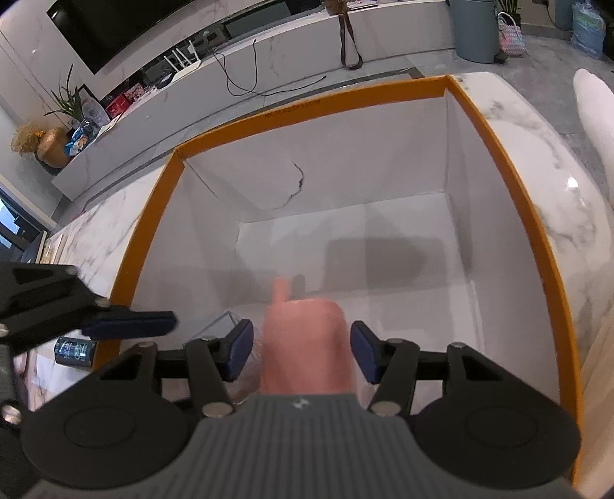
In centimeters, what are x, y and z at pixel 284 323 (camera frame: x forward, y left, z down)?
(13.6, 0.8, 3.1)

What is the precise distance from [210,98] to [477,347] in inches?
66.45

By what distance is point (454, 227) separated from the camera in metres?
0.210

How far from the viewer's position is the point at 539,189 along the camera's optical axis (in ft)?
0.640

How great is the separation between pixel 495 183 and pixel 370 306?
125 millimetres

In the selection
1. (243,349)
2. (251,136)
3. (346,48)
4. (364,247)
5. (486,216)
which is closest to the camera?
(243,349)

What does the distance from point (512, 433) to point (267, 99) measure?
1.572 metres

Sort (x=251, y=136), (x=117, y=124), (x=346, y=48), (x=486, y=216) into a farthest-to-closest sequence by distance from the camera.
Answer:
1. (x=117, y=124)
2. (x=346, y=48)
3. (x=251, y=136)
4. (x=486, y=216)

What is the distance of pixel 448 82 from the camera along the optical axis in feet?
0.461

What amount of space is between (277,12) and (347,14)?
450mm

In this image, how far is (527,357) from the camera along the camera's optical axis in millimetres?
91

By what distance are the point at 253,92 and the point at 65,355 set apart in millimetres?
1526

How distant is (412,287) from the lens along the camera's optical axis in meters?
0.201

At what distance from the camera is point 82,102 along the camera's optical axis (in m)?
1.386

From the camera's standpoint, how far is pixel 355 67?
1.219 metres

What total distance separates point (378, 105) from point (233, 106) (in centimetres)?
155.3

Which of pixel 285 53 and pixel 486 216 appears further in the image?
pixel 285 53

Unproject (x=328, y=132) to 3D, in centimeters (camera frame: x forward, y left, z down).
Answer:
(19.0, -1.9, -8.9)

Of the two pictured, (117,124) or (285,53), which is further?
(117,124)

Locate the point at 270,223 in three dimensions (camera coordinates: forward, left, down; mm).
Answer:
(278, 30, -34)

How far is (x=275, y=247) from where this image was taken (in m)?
0.264

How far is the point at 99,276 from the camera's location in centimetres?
37.2

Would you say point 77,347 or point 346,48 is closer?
point 77,347
